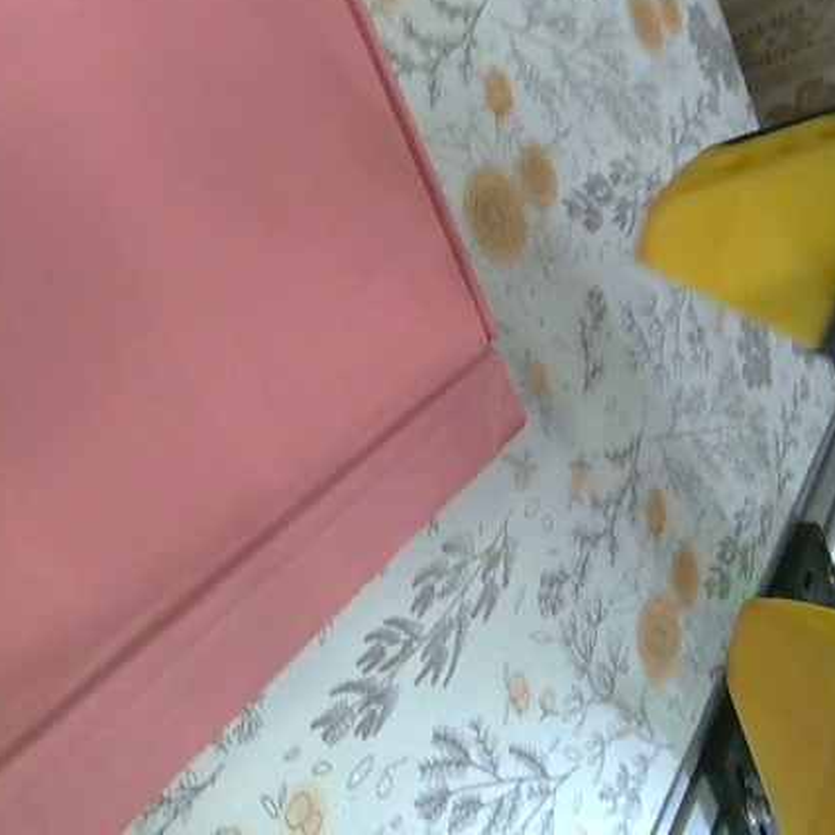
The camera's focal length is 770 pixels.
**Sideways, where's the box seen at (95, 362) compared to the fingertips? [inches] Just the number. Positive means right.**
-1.9

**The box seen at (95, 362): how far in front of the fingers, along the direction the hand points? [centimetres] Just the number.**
6.7

